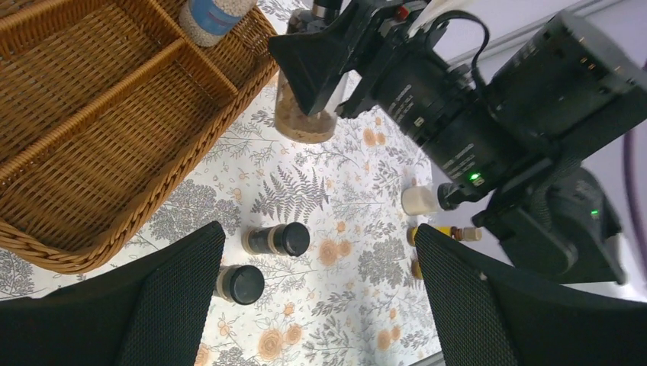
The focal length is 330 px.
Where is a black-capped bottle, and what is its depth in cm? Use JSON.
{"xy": [281, 239], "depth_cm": 38.7}
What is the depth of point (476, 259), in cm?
9.9
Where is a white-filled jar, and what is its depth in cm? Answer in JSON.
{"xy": [210, 17], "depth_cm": 39.1}
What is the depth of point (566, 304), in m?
0.060
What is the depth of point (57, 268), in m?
0.273
